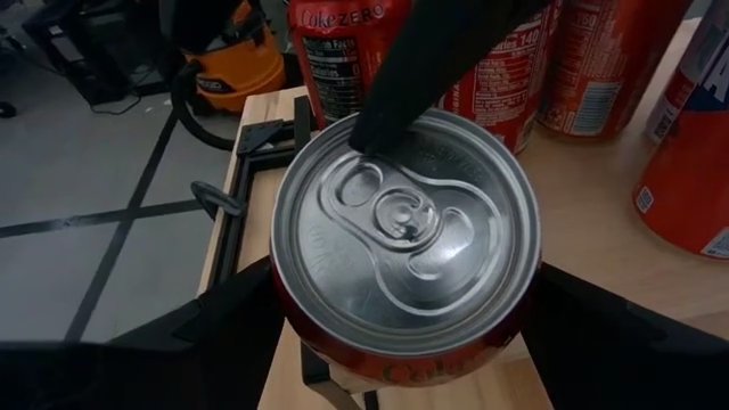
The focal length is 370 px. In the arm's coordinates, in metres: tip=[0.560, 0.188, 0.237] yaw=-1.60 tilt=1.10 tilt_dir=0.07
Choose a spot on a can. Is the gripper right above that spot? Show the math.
Can: pixel (406, 232)
Where the gripper would land: (400, 272)
Gap right in the image ≈ 0.004 m
Gap up in the image ≈ -0.008 m (measured parallel to the ground, though from here the point appears above the landing spot)
Image right, in the arm's axes = (cos(yaw), sin(yaw)) = (cos(-1.60), sin(-1.60)) = (-0.029, -1.000)
Image up, in the arm's axes = (-sin(yaw), cos(yaw)) = (1.000, -0.029)
Move = gap right × image right + gap up × image up = 0.004 × (-0.029, -1.000) + (-0.008) × (1.000, -0.029) = (-0.008, -0.004) m
New position = tip + move = (0.560, 0.188) + (-0.008, -0.004) = (0.552, 0.184) m
Distance to move = √((-0.008)² + (-0.004)²) = 0.009 m
Lined up (within 0.02 m)? 0.009 < 0.02, so yes
